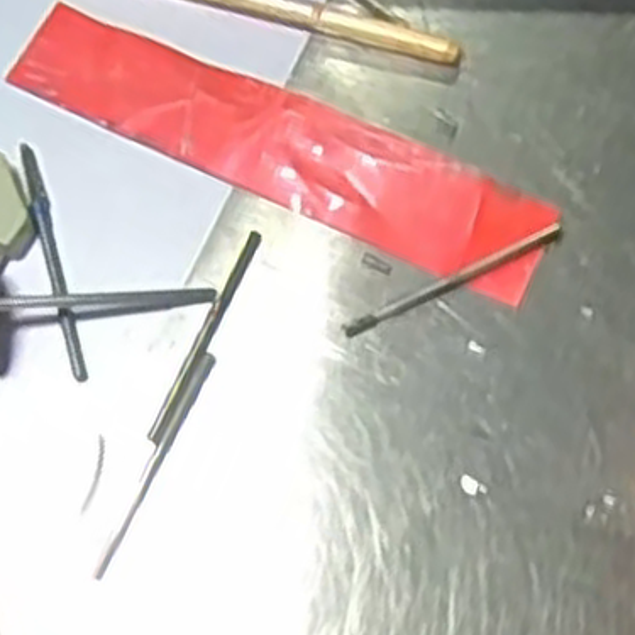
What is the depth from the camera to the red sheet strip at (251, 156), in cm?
22.7
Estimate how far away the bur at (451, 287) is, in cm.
21.5
